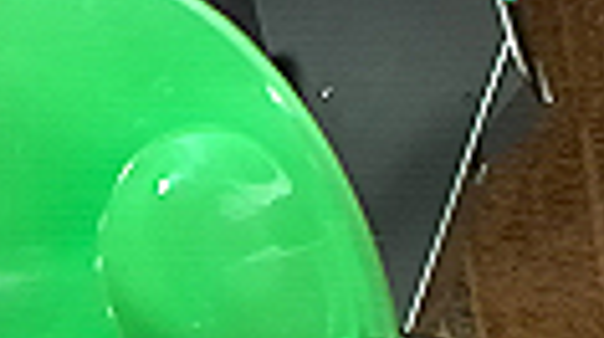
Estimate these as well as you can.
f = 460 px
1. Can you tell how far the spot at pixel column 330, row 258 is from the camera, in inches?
5.4 inches
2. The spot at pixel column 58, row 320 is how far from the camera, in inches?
7.0 inches
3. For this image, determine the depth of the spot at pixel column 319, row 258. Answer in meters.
0.143 meters
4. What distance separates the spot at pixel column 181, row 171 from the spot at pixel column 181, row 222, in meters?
0.019 meters
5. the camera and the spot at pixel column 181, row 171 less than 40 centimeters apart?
Yes
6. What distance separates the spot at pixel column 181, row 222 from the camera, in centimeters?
16.9 centimeters
